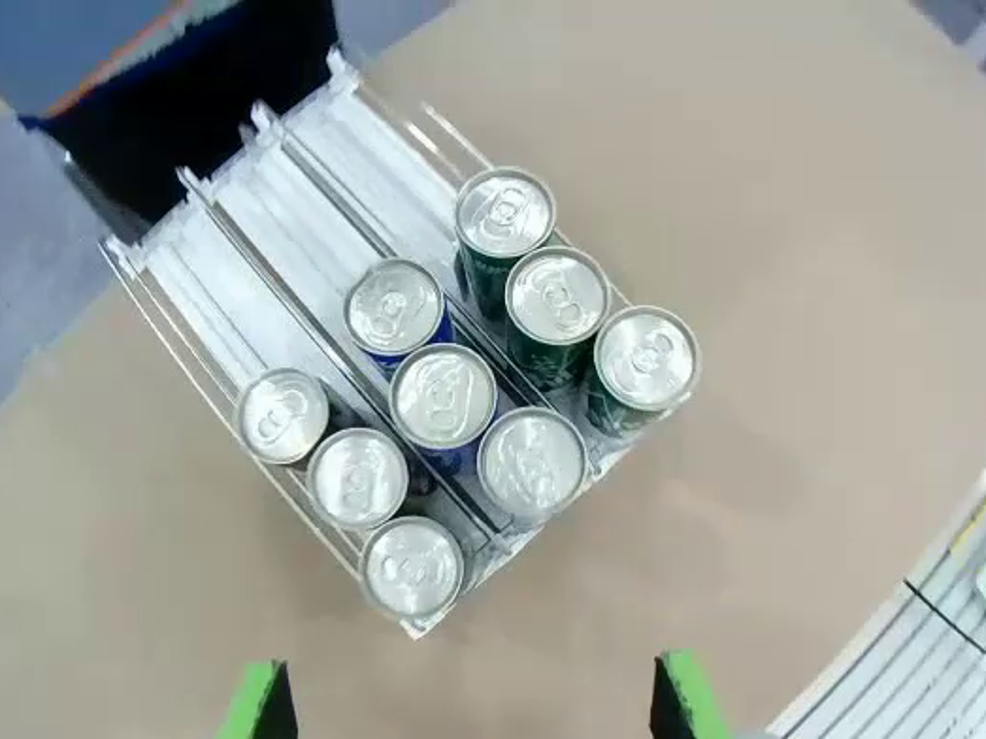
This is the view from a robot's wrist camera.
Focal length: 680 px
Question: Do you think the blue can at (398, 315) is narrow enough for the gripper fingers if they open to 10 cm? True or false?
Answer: true

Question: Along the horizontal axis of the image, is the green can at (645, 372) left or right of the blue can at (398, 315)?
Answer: right

